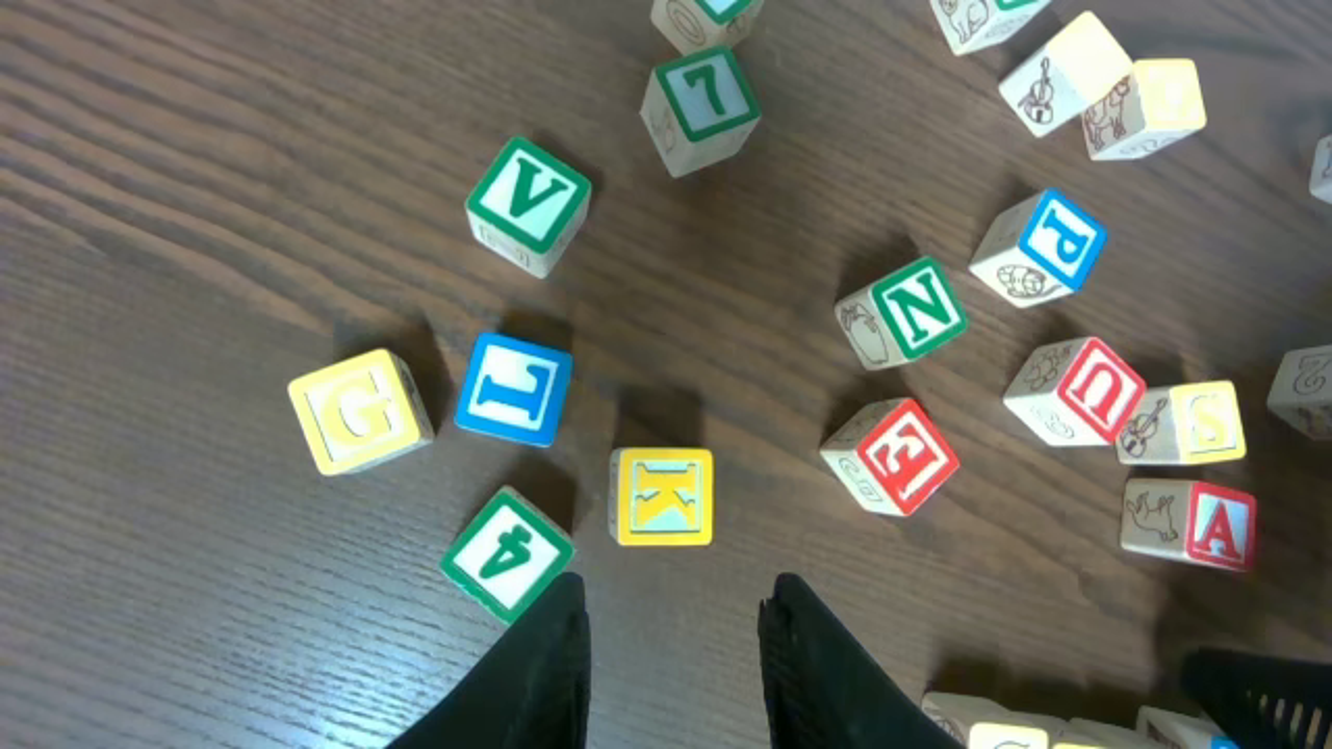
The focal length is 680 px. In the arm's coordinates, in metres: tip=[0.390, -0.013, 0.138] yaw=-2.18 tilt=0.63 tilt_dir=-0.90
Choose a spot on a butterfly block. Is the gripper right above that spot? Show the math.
Butterfly block: at (510, 552)
Going straight down, the gripper lands at: (580, 530)
Gap right in the picture ≈ -0.024 m
Gap up in the picture ≈ -0.004 m
Picture right, in the arm's axes = (cos(yaw), sin(yaw)) = (cos(-2.18), sin(-2.18)) = (-0.572, -0.820)
Picture up, in the arm's axes = (-sin(yaw), cos(yaw)) = (0.820, -0.572)
Move = gap right · picture right + gap up · picture up = -0.024 · (-0.572, -0.820) + (-0.004) · (0.820, -0.572) = (0.010, 0.022) m
New position = tip + move = (0.390, -0.013) + (0.010, 0.022) = (0.400, 0.009) m
Distance to move = √(0.010² + 0.022²) = 0.024 m
Lined up (within 0.02 m)? 0.024 ≥ 0.02, so no
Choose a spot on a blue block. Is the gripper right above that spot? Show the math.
Blue block: at (515, 385)
Going straight down, the gripper lands at: (580, 530)
Gap right in the picture ≈ -0.025 m
Gap up in the picture ≈ 0.046 m
Picture right, in the arm's axes = (cos(yaw), sin(yaw)) = (cos(-2.18), sin(-2.18)) = (-0.572, -0.820)
Picture up, in the arm's axes = (-sin(yaw), cos(yaw)) = (0.820, -0.572)
Move = gap right · picture right + gap up · picture up = -0.025 · (-0.572, -0.820) + 0.046 · (0.820, -0.572) = (0.052, -0.006) m
New position = tip + move = (0.390, -0.013) + (0.052, -0.006) = (0.442, -0.019) m
Distance to move = √(0.052² + (-0.006)²) = 0.052 m
Lined up (within 0.02 m)? 0.052 ≥ 0.02, so no
